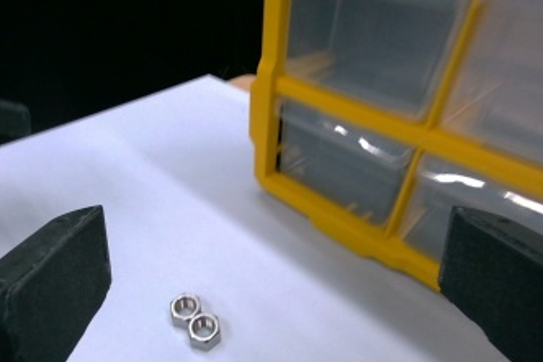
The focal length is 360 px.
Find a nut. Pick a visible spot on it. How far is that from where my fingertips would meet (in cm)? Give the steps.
Where the fingertips would meet: at (269, 217), depth: about 11.2 cm
Nut: at (205, 326), depth: about 24.6 cm
Ahead = object depth - fingertip depth = 24.6 - 11.2 = 13.4 cm
Right of the fingertips: about -3.4 cm
Down from the fingertips: about 8.4 cm
Straight-line distance = sqrt(ahead^2 + right^2 + down^2) = sqrt(13.4^2 + (-3.4)^2 + 8.4^2) = 16.2 cm
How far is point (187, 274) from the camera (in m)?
0.283
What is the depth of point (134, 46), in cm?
133.6
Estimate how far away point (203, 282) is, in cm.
27.6
